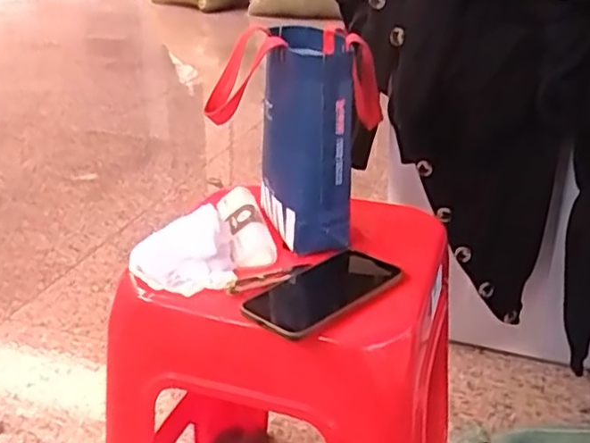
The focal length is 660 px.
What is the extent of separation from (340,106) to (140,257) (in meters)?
0.242

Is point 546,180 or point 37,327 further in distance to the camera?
point 37,327

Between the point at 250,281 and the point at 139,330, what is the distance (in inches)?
4.57

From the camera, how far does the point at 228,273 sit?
0.624 metres

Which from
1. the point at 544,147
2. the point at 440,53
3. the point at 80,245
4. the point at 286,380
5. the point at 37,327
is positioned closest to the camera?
the point at 286,380

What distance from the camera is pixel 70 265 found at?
1.545 m

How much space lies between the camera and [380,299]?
0.621m

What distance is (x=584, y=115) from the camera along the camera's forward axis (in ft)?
3.004

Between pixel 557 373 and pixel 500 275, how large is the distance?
27.2 cm

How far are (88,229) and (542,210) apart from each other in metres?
1.114

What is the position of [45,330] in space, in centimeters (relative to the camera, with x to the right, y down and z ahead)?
(-50.7, 22.1, 133.7)

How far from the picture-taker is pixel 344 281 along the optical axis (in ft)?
2.195

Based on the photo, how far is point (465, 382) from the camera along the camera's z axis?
4.025 feet

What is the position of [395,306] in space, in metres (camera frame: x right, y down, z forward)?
(0.095, 0.080, 0.618)

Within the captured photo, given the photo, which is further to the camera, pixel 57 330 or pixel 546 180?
pixel 57 330

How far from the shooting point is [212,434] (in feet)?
3.535

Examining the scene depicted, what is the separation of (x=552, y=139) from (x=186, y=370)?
66.5 centimetres

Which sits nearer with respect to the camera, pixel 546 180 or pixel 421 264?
pixel 421 264

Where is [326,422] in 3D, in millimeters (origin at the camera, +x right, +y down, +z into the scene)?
(28, 181, 592)

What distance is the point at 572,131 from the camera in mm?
952

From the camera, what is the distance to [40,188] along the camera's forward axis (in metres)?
1.891

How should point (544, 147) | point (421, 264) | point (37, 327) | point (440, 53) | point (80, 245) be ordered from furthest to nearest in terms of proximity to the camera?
point (80, 245) → point (37, 327) → point (544, 147) → point (440, 53) → point (421, 264)

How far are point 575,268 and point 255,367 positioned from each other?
2.413 feet
